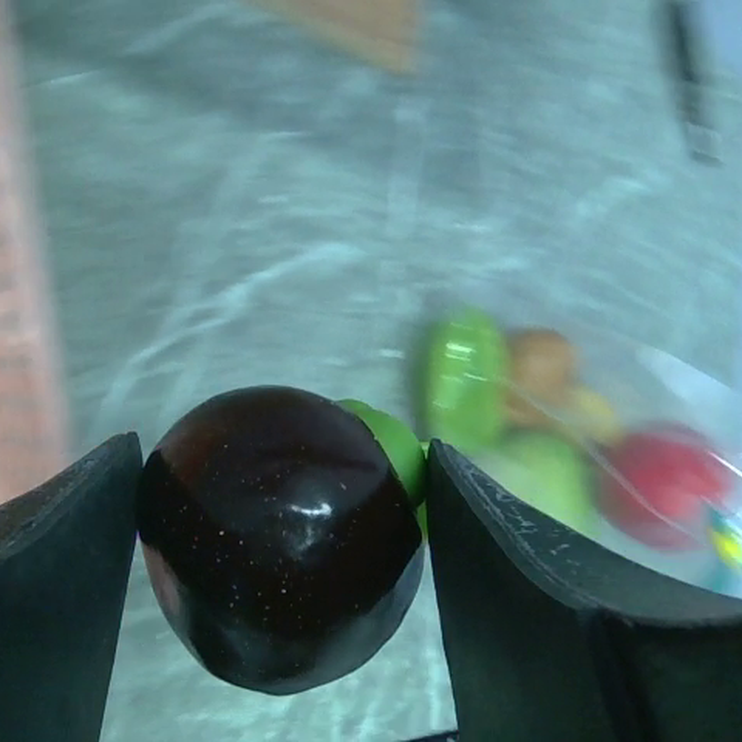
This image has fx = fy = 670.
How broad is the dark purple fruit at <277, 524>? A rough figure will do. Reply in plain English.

The estimated width of the dark purple fruit at <277, 524> is 53 mm.

